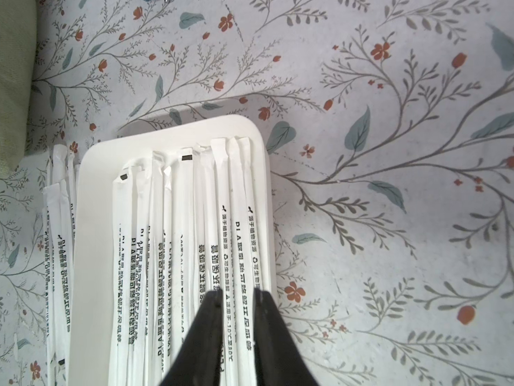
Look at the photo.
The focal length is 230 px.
How far is the shallow white rectangular storage box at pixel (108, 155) from my fingertips (centimeters)? Number only.

20.0

